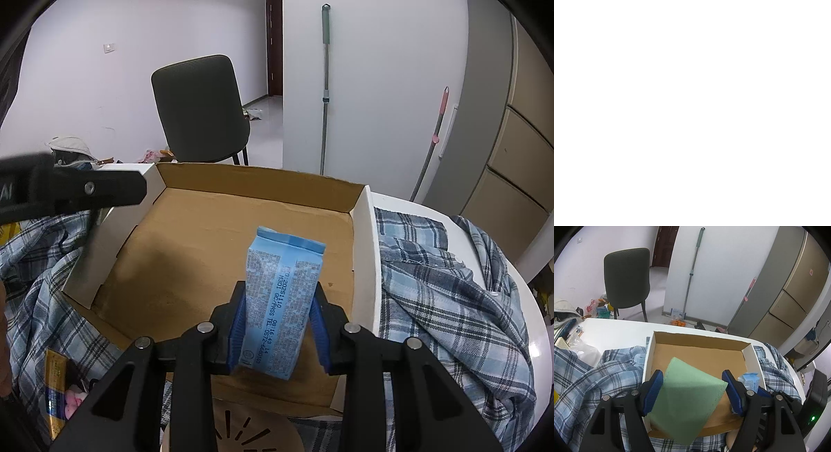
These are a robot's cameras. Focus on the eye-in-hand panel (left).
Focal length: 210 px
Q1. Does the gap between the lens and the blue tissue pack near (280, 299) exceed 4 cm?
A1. yes

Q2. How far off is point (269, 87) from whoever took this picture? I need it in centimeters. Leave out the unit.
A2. 324.6

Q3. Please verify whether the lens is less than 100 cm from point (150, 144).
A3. no

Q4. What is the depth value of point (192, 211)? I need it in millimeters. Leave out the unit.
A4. 215

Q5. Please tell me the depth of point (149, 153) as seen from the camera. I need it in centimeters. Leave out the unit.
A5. 148.4

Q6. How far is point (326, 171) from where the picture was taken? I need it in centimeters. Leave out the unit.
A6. 127.3

